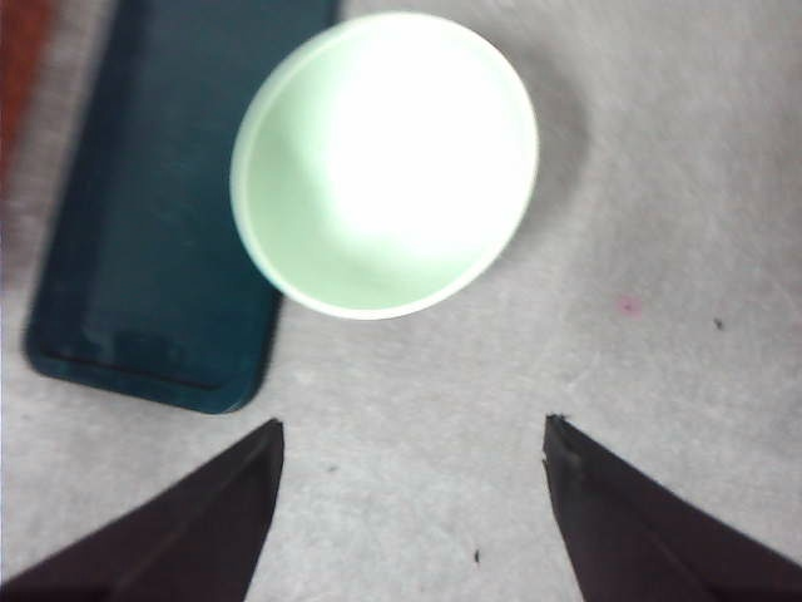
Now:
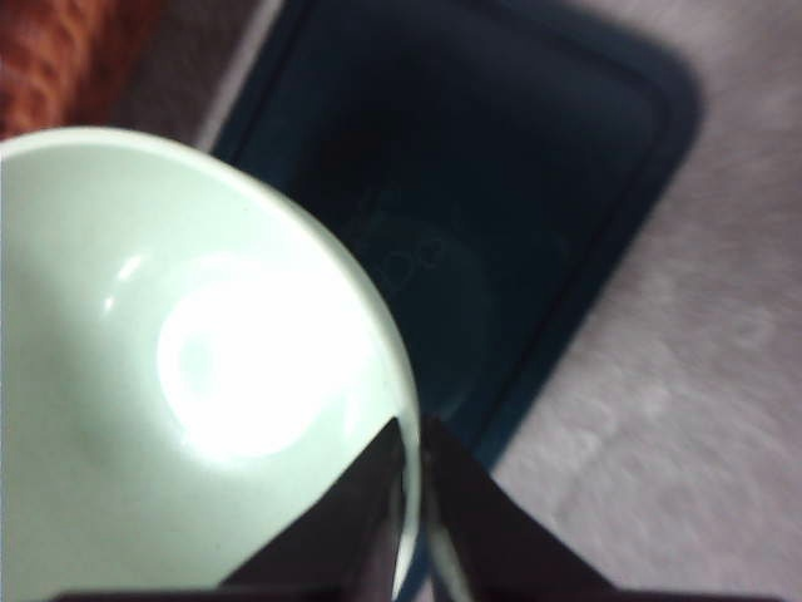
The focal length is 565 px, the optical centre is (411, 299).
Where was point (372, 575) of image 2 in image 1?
on the gripper
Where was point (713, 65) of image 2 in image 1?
out of view
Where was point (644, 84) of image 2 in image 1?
out of view
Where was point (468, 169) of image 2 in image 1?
[229, 54]
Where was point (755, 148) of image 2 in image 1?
out of view
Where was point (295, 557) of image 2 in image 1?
on the gripper
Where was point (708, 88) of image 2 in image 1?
out of view
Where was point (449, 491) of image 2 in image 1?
on the gripper
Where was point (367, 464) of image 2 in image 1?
on the gripper
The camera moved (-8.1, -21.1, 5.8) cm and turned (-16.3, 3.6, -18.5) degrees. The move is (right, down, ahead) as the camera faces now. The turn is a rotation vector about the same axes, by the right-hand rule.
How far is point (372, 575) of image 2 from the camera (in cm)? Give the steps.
In image 1: it moves with the camera, so can't triangulate
Depth ≈ 7.7 cm
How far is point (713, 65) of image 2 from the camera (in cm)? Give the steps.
In image 1: out of view, so can't triangulate
Depth ≈ 19.8 cm
